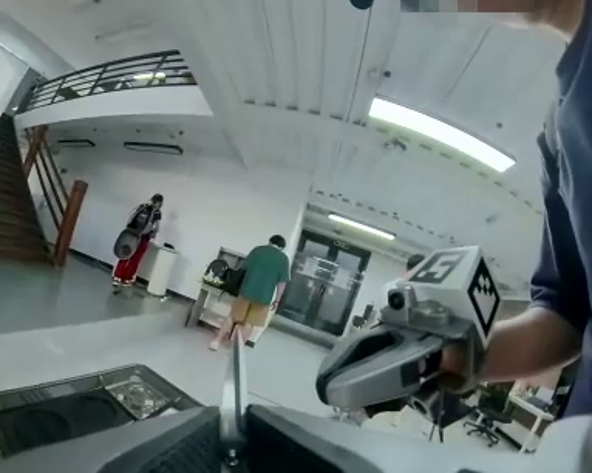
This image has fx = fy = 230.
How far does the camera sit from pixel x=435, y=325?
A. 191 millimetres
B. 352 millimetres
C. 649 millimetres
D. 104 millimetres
A
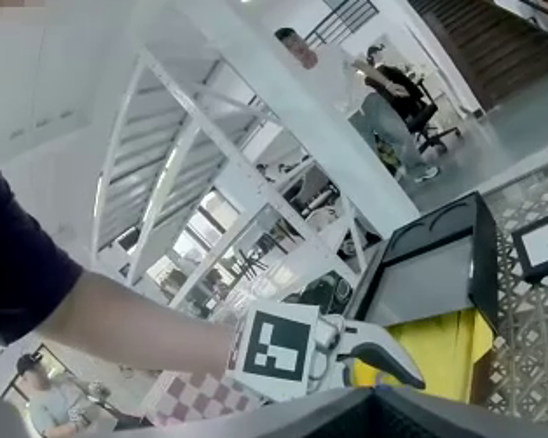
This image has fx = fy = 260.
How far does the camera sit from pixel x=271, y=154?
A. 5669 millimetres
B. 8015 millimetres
A
